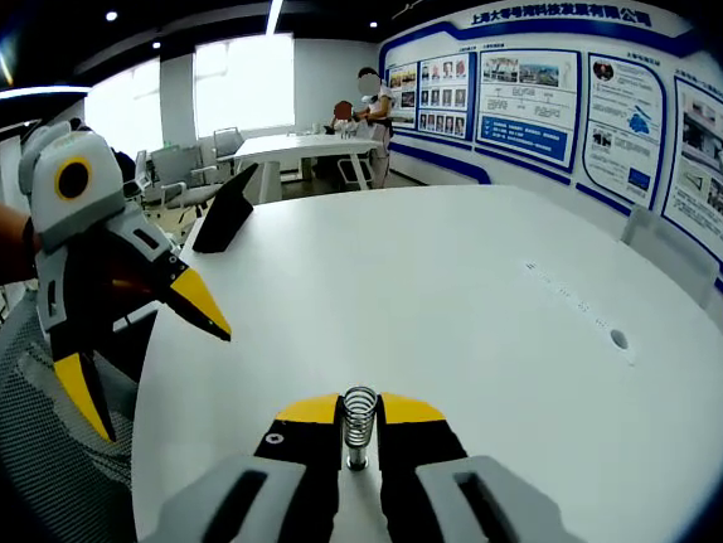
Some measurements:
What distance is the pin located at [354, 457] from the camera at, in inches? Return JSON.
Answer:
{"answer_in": 5.7}
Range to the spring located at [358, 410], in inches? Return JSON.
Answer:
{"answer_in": 4.4}
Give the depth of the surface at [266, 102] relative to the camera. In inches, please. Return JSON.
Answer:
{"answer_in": 139.6}
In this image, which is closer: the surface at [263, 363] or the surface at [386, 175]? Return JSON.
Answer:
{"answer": "surface at [263, 363]"}
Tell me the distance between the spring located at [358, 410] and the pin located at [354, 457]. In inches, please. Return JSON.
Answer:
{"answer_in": 2.7}
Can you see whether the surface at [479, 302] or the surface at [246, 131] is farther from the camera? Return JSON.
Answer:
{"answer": "surface at [246, 131]"}
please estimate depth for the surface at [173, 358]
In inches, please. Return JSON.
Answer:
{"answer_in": 9.2}
